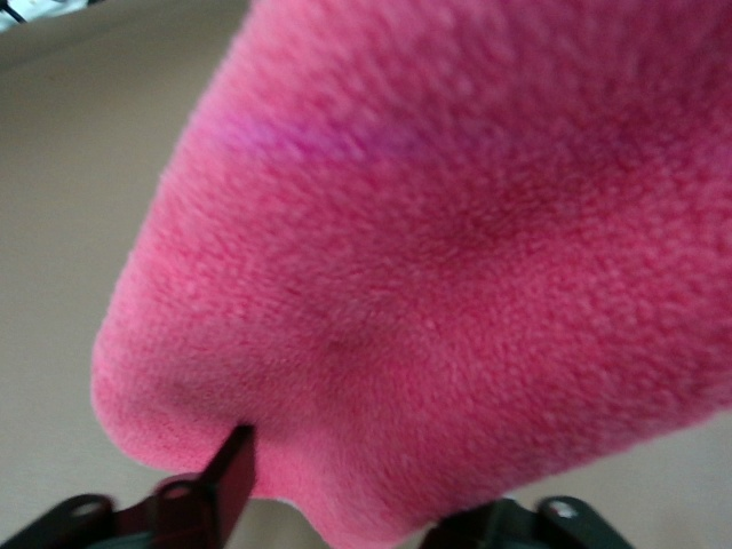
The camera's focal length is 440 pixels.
Prompt: Work out how far point (493,137) is from the camera's viewpoint. Measure in inches.
Response: about 3.0 in

Prompt: is point (548,308) closer than 2 in to the camera
Response: no

Prompt: What's the distance from my viewpoint to point (502,360) (inches)?
Response: about 3.7 in

Prompt: What's the distance between point (400,216) and point (149,353) (inches)?
Response: about 3.2 in

